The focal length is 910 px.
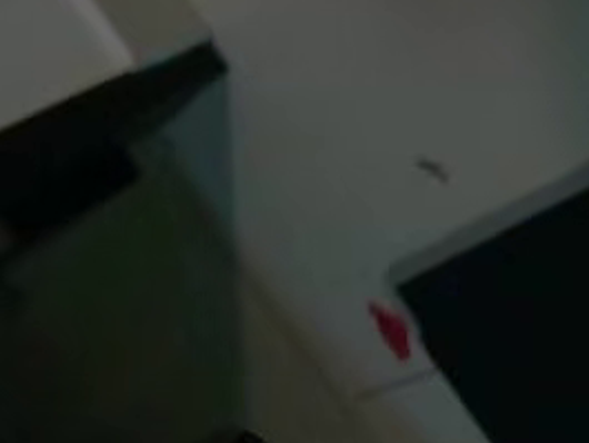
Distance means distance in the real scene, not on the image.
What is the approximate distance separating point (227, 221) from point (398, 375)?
24.5 cm

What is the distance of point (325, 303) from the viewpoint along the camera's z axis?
963mm

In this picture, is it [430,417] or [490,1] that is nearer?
[490,1]

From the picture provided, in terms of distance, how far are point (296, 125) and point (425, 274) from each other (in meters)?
0.18

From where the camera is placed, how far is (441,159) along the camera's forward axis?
789 mm

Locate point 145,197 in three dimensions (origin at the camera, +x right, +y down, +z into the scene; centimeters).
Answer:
(-16.2, -2.5, 107.1)

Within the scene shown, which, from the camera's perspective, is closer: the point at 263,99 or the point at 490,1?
the point at 490,1

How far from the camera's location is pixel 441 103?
30.14 inches

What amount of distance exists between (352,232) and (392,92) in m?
0.16

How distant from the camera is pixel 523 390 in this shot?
33.36 inches

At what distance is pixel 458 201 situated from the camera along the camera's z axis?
2.619ft

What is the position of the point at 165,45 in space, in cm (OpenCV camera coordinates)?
(-11.4, -15.9, 89.3)

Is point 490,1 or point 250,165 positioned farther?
point 250,165

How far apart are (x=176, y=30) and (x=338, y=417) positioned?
449mm

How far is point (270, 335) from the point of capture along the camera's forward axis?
1.04 meters

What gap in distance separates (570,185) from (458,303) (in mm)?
184

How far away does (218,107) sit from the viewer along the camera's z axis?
0.94 metres

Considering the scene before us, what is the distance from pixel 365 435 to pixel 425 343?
0.18 metres

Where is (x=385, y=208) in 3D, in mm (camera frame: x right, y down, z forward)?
(86, -13, 855)

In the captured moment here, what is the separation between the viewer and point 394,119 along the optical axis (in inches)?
31.74

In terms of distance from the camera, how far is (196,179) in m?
1.00
